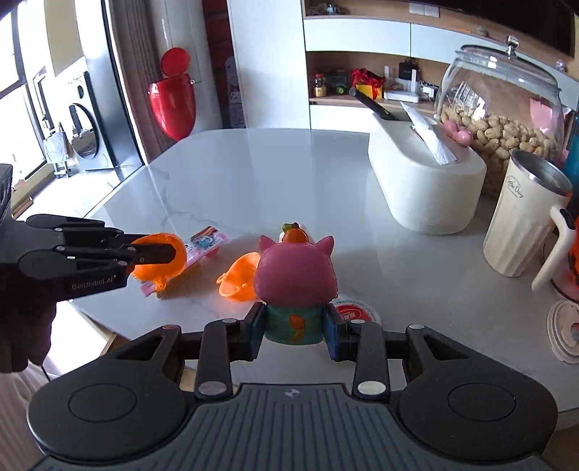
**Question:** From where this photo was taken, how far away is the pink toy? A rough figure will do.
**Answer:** 12 centimeters from the camera.

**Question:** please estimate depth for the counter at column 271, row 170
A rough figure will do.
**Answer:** Roughly 48 centimeters from the viewpoint.

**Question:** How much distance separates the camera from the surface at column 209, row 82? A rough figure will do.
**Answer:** It's roughly 134 centimeters from the lens.

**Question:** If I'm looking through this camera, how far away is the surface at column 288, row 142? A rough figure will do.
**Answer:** 57 centimeters or so.

